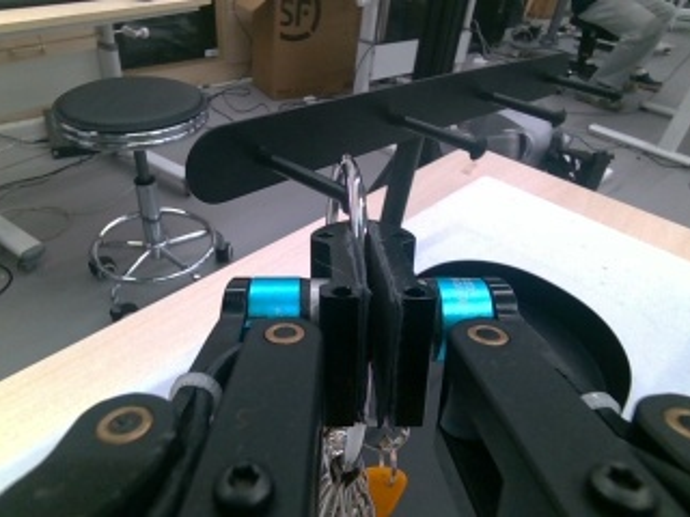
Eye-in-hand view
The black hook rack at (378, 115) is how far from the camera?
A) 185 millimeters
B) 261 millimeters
A) 185 millimeters
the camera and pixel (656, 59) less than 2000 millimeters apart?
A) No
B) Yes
A) No
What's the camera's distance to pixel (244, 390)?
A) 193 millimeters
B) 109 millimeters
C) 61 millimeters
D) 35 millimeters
C) 61 millimeters
